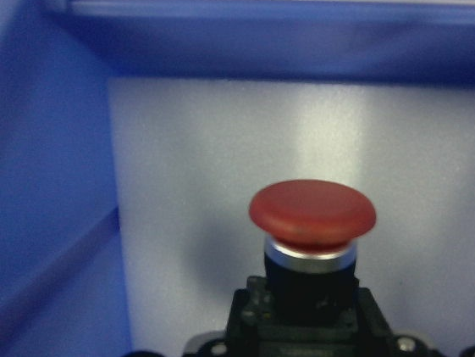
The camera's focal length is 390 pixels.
Q: What is the current distance between the fingertips and the white foam at (446, 161)? Tell me briefly.
A: The distance separating the white foam at (446, 161) from the fingertips is 83 millimetres.
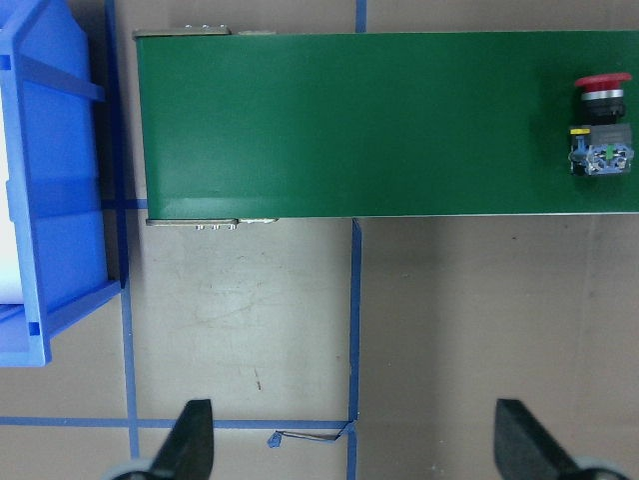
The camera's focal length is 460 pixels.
Q: What is the current distance between the fingertips and the white foam at (10, 269)? Tell me briefly.
A: The distance separating the white foam at (10, 269) from the fingertips is 427 millimetres.
